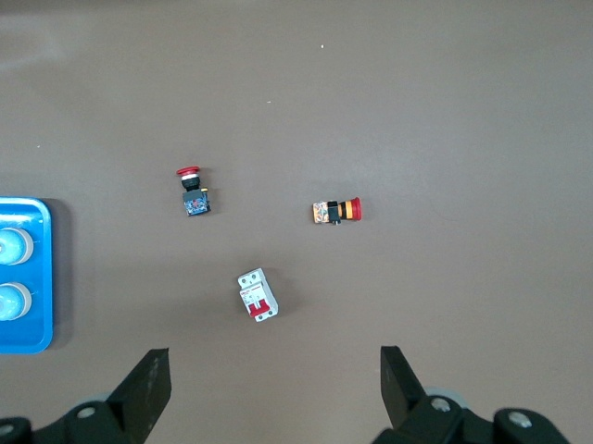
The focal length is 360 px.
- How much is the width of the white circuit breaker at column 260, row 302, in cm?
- 4.6 cm
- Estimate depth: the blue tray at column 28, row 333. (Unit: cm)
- 62.3 cm
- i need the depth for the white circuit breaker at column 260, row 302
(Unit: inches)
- 21.6 in
